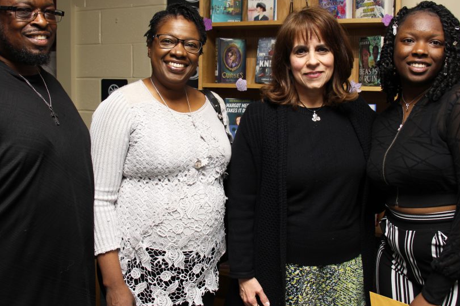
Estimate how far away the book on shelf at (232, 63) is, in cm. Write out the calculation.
Edge pixels: (230, 38), (230, 83)
Physical size ~ 26.8 cm
Size in pixels = 83 - 38 = 45 px
Focal length ~ 410 px
Depth = focal length * physical size / size in pixels = 410 * 26.8 / 45 = 244.2 cm
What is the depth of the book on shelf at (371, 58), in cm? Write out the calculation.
Edge pixels: (371, 35), (369, 86)
Physical size ~ 27.2 cm
Size in pixels = sqrt((371 - 369)**2 + (86 - 35)**2) = 51 px
Depth = focal length * physical size / size in pixels = 410 * 27.2 / 51 = 218.7 cm
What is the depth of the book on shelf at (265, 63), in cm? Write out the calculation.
Edge pixels: (267, 37), (262, 84)
Physical size ~ 27.2 cm
Size in pixels = sqrt((267 - 262)**2 + (84 - 37)**2) = 47 px
Depth = focal length * physical size / size in pixels = 410 * 27.2 / 47 = 237.3 cm
